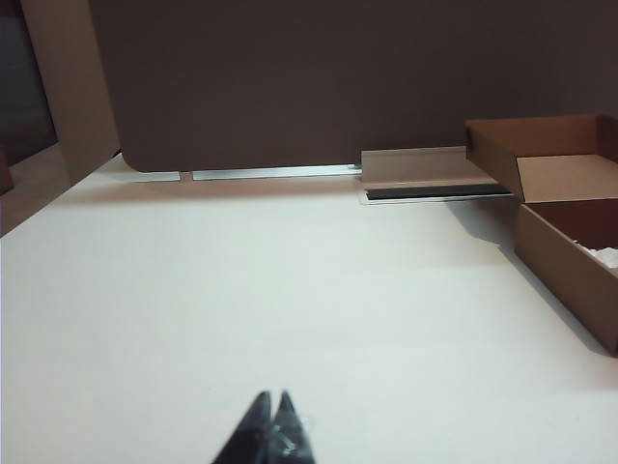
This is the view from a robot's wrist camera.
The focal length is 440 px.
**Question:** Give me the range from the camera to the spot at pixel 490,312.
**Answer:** 411 millimeters

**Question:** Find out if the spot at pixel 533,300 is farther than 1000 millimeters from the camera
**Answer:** no

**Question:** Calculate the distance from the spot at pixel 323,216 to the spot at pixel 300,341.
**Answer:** 281 millimeters

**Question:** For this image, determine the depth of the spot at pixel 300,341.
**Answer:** 383 millimeters

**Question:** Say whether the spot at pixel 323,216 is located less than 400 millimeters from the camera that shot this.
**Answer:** no

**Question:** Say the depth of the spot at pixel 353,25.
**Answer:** 673 millimeters

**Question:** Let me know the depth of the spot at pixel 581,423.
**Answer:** 295 millimeters

